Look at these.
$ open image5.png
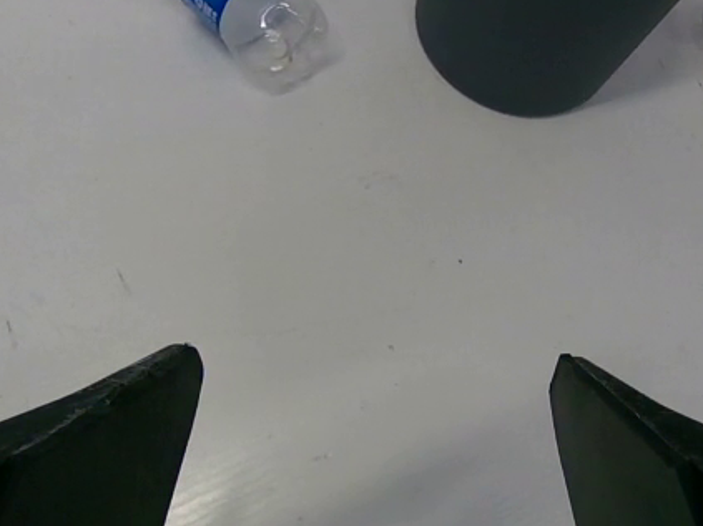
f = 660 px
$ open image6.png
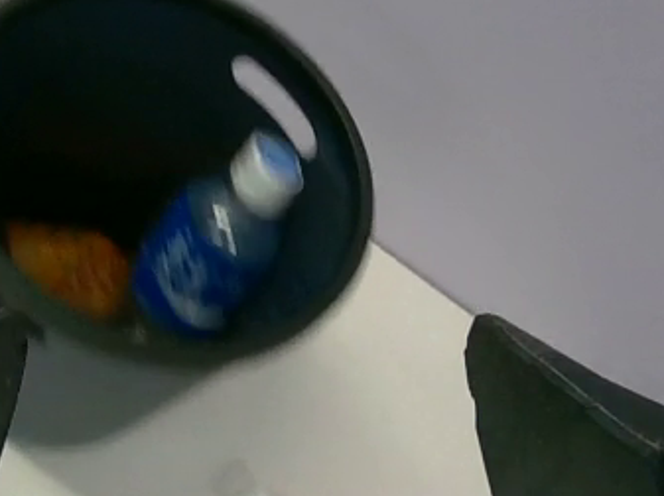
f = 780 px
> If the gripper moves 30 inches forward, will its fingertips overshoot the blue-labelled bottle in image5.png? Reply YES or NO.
YES.
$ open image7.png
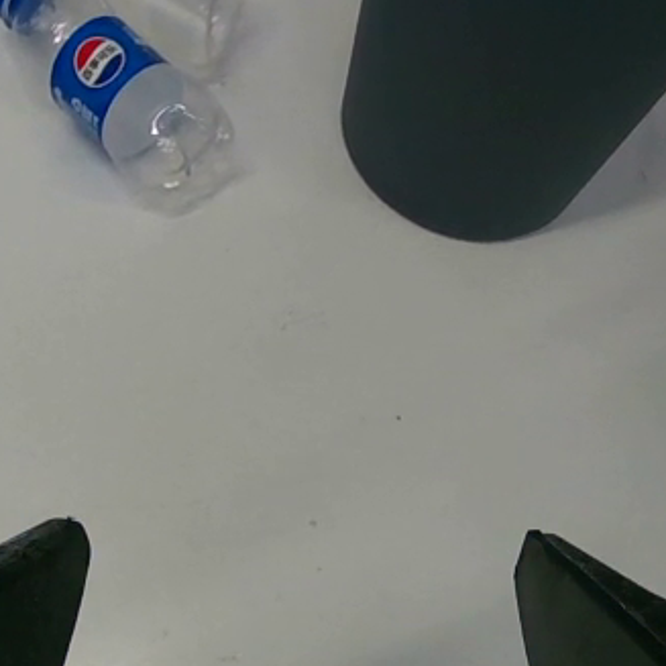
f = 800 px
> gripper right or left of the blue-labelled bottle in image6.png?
right
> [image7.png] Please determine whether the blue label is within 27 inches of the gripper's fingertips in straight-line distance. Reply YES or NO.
YES.
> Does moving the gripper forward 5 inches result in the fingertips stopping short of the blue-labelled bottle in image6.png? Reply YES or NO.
YES.
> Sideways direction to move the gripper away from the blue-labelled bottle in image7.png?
right
